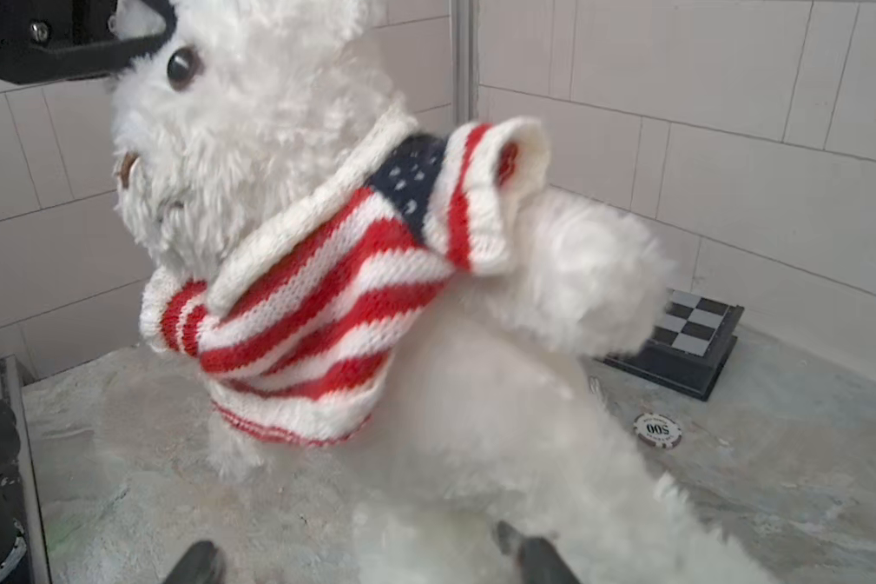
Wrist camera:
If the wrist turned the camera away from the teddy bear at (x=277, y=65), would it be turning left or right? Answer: right
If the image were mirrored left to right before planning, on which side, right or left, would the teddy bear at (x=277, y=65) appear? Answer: right
